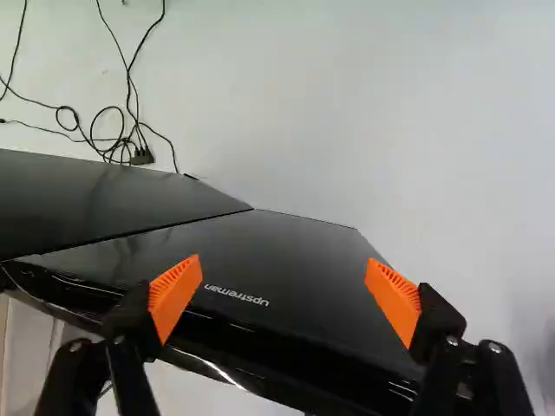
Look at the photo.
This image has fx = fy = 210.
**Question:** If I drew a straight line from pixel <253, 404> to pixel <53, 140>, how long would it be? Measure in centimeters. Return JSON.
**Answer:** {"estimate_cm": 187.0}

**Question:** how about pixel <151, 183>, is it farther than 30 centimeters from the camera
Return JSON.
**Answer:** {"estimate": true}

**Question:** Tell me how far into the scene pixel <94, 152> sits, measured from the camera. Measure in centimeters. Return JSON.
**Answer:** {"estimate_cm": 112.7}

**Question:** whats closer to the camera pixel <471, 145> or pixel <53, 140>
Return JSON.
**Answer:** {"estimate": "pixel <471, 145>"}

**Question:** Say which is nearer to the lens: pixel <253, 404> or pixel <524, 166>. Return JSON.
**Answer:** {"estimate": "pixel <524, 166>"}

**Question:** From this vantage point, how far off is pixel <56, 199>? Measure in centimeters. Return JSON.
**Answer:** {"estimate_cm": 33.2}

